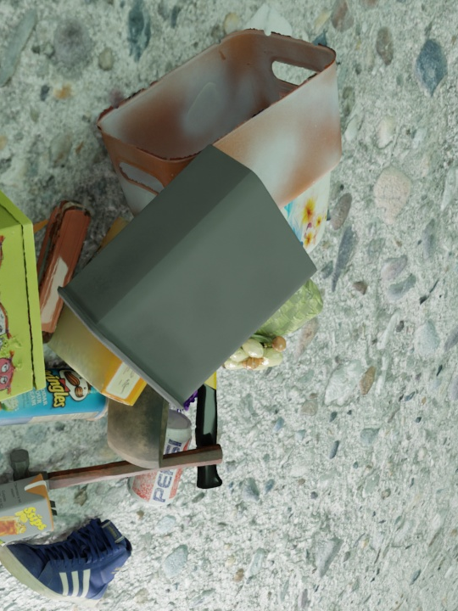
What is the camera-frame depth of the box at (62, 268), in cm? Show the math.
Edge pixels: (82, 205), (43, 340)
Actual size parallel to the image plane ~ 17.3 cm
Size in pixels = sqrt((82 - 43)**2 + (340 - 205)**2) = 141 px
Focal length ~ 780 px
Depth = focal length * actual size / size in pixels = 780 * 17.3 / 141 = 95.7 cm
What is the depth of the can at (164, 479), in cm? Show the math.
Edge pixels: (190, 419), (142, 500)
Actual size parallel to the image plane ~ 14.4 cm
Size in pixels = sqrt((190 - 142)**2 + (500 - 419)**2) = 94 px
Depth = focal length * actual size / size in pixels = 780 * 14.4 / 94 = 119.5 cm
